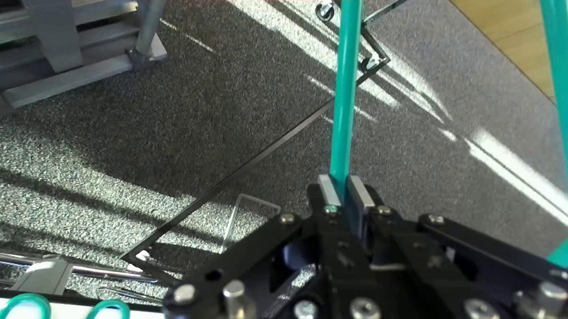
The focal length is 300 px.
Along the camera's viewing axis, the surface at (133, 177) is 107.0 cm out.
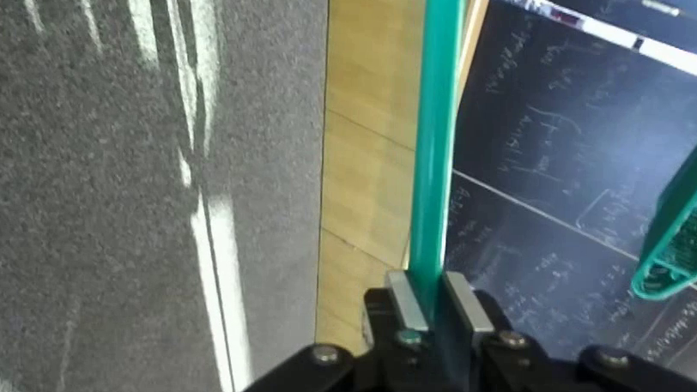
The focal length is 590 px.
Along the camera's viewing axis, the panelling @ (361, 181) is 328.1 cm out.
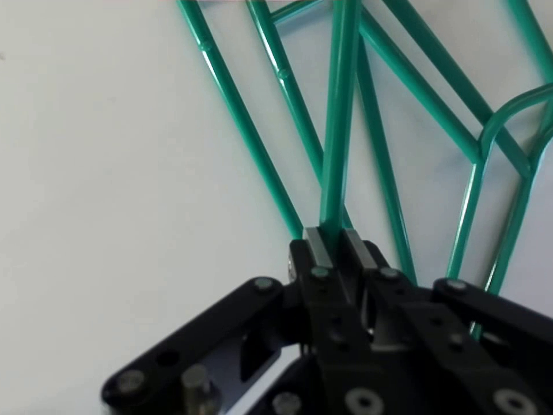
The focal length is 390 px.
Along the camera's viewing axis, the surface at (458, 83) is 22.1 cm out.
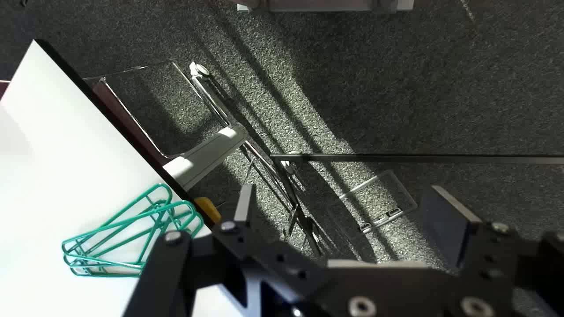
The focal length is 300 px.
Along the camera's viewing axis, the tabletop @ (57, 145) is 66.5 cm out.
